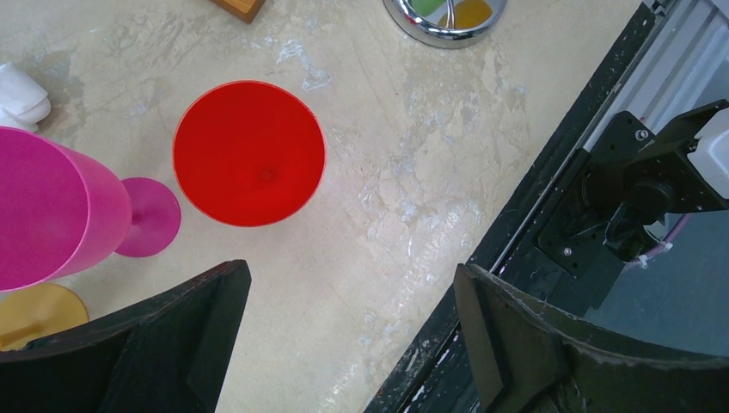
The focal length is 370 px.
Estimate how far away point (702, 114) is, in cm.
28.1
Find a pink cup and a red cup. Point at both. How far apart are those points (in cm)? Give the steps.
Pink cup: at (94, 225), depth: about 19.6 cm
Red cup: at (249, 151), depth: about 27.9 cm
Gap in the image plane: about 7.7 cm
Depth gap = 27.9 - 19.6 = 8.3 cm
Straight-line distance = sqrt(gap in the image plane^2 + depth gap^2) = sqrt(7.7^2 + 8.3^2) = 11.3 cm
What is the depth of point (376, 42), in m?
0.395
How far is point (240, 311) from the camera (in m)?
0.140
